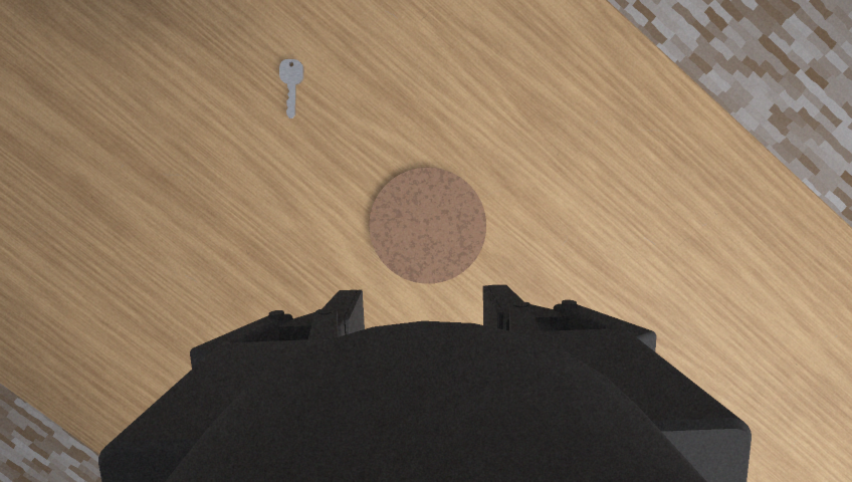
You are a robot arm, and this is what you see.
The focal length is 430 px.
1. From the camera, how far is the coaster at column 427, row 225?
Around 37.8 centimeters.
2. how far forward along the gripper's pointing direction is the surface at column 435, row 111 relative to the finger tips
Around 22.0 centimeters.
3. The key is the target. How far do I shift sideways and vertically to align?
Left 11.0 centimeters and up 12.6 centimeters.
4. For a straight-on approach to the coaster, what lateral and vertical repositioning does the gripper need first?
Right 0.6 centimeters and up 0.3 centimeters.
5. Advance the TCP 10 centimeters along its approach direction: would it remain short of the surface at column 126, row 57? (Y/N)
Y.
6. How far left/right must the TCP travel to sit in line with the surface at column 126, row 57?
Left 25.4 centimeters.
